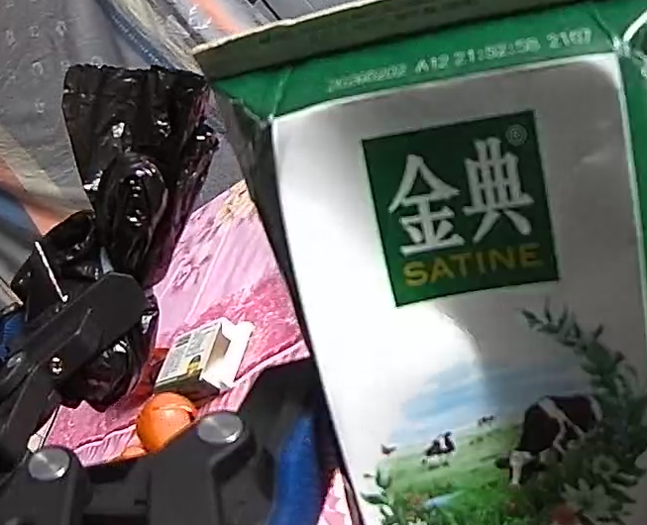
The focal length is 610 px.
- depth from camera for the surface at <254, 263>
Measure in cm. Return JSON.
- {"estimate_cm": 64.9}
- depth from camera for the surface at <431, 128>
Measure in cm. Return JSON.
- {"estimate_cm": 8.3}
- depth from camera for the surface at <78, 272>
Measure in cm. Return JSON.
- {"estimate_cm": 20.6}
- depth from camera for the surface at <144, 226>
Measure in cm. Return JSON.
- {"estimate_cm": 19.5}
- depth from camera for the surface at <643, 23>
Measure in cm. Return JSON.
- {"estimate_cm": 7.5}
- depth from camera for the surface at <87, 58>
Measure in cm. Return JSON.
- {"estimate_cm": 170.6}
